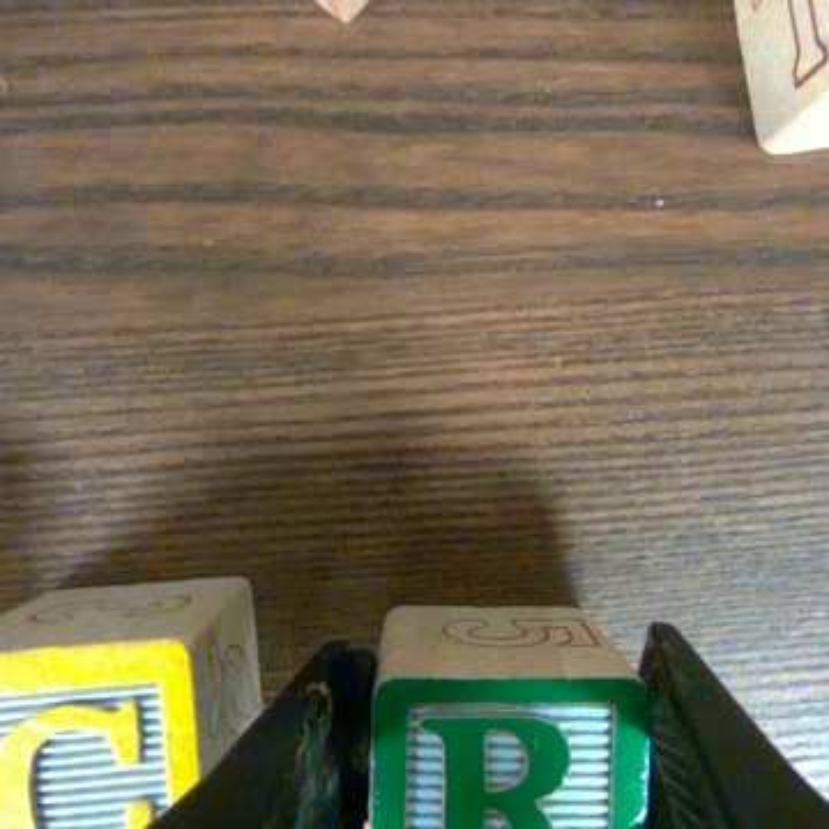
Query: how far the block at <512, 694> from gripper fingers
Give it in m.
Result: approximately 0.017 m
